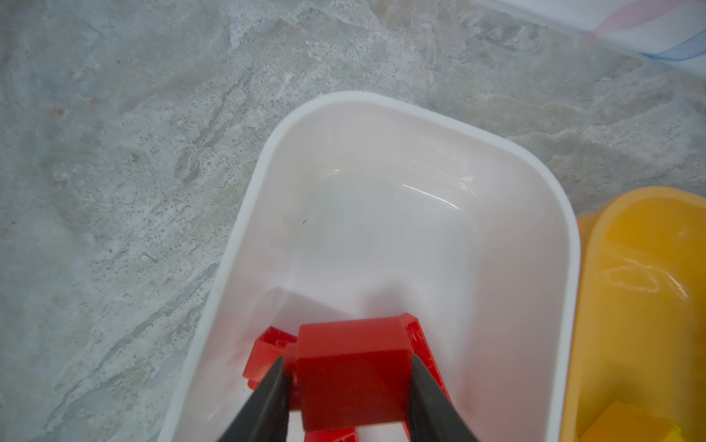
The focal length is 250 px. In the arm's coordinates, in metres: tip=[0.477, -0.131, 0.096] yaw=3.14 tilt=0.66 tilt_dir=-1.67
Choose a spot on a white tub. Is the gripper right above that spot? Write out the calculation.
White tub: at (400, 212)
Going straight down, the gripper lands at: (345, 369)
Offset right in the picture ~ 0.046 m
Offset up in the picture ~ 0.074 m
Picture right, in the arm's axes = (cos(yaw), sin(yaw)) = (cos(3.14), sin(3.14)) = (-1.000, 0.002)
Picture up, in the arm's axes = (-sin(yaw), cos(yaw)) = (-0.002, -1.000)
Move = offset right * picture right + offset up * picture up = 0.046 * (-1.000, 0.002) + 0.074 * (-0.002, -1.000) = (-0.046, -0.074) m
Target = tip + move = (0.477, -0.131) + (-0.046, -0.074) = (0.431, -0.205) m
Length of the move = sqrt((-0.046)**2 + (-0.074)**2) = 0.087 m
Lined up (within 0.02 m)? 0.087 >= 0.02, so no
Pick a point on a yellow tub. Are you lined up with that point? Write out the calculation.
Yellow tub: at (638, 352)
Going straight down, the gripper lands at: (345, 369)
Offset right in the picture ~ 0.222 m
Offset up in the picture ~ -0.021 m, ignoring height (the point only appears above the landing spot because of the viewpoint)
Picture right, in the arm's axes = (cos(yaw), sin(yaw)) = (cos(3.14), sin(3.14)) = (-1.000, 0.002)
Picture up, in the arm's axes = (-sin(yaw), cos(yaw)) = (-0.002, -1.000)
Move = offset right * picture right + offset up * picture up = 0.222 * (-1.000, 0.002) + (-0.021) * (-0.002, -1.000) = (-0.222, 0.021) m
Target = tip + move = (0.477, -0.131) + (-0.222, 0.021) = (0.255, -0.110) m
Length of the move = sqrt((-0.222)**2 + 0.021**2) = 0.223 m
Lined up (within 0.02 m)? 0.223 >= 0.02, so no
